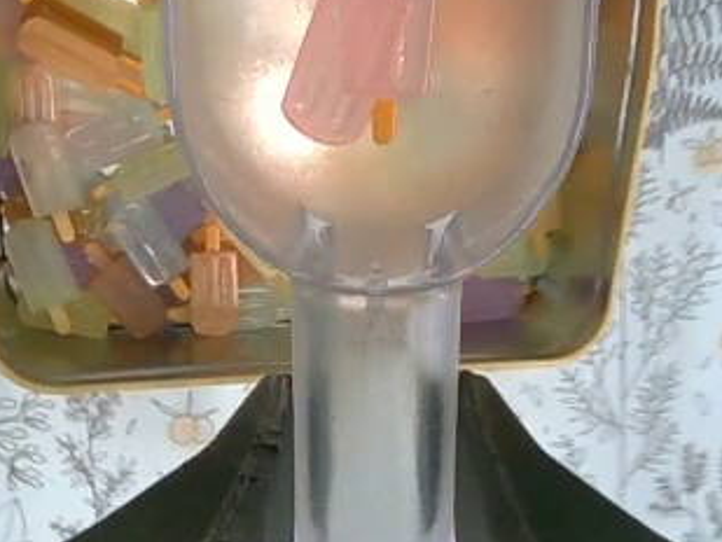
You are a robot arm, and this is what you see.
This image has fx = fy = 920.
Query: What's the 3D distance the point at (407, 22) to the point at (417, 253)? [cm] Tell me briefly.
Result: approx 3.1 cm
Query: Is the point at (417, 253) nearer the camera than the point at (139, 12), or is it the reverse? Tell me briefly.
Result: Closer: the point at (417, 253)
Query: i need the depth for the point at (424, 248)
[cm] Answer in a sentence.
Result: It's about 12.7 cm away.
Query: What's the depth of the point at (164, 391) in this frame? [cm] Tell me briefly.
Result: 31.4 cm.
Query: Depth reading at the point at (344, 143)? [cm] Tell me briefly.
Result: Maybe 12.2 cm.
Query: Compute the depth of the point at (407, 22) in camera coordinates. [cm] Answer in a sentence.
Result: The depth is 11.5 cm.
